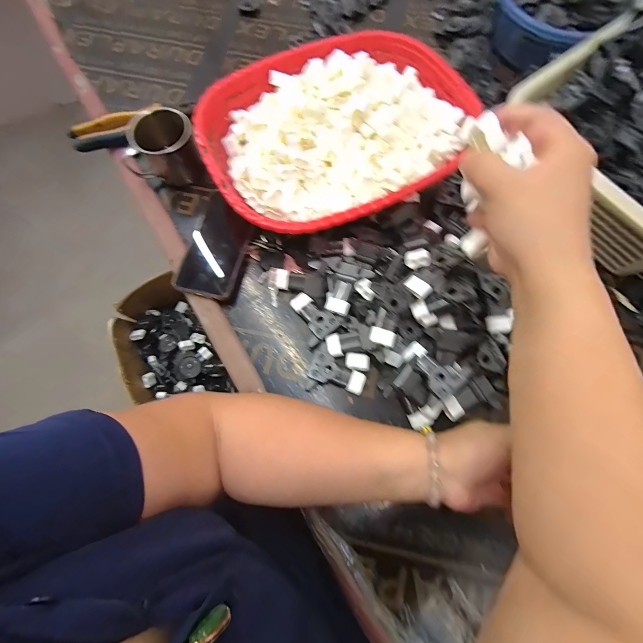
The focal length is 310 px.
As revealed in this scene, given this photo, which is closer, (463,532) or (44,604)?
(44,604)

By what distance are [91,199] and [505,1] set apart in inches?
49.37

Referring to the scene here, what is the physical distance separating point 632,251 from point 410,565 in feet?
1.43

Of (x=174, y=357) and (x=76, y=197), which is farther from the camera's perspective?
(x=76, y=197)

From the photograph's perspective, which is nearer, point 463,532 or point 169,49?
point 463,532

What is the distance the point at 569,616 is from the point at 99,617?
0.868 ft

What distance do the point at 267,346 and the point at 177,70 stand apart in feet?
1.70

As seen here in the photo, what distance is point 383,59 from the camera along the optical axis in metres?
0.45

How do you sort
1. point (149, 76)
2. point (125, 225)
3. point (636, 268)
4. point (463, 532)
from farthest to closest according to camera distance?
point (125, 225) > point (149, 76) > point (636, 268) > point (463, 532)

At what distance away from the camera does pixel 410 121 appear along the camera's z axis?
41.6 cm

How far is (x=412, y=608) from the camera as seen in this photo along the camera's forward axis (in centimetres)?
31.3

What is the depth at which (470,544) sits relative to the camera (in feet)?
1.07

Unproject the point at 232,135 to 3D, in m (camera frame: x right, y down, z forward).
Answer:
(-0.119, -0.250, 0.417)

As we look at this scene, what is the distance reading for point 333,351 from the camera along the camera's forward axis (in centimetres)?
37.2

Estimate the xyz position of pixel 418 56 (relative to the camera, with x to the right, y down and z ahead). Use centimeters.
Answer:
(13.5, -36.9, 43.3)

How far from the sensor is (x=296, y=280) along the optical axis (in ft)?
1.32

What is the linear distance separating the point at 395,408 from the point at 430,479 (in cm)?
9.8

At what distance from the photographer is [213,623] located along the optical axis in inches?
7.19

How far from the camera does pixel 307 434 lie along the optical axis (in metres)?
0.30

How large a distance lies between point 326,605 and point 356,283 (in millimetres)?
318

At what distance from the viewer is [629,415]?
0.18 meters

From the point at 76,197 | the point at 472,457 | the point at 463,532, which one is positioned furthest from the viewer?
the point at 76,197

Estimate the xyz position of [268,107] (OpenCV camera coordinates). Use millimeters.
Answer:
(-67, -274, 398)
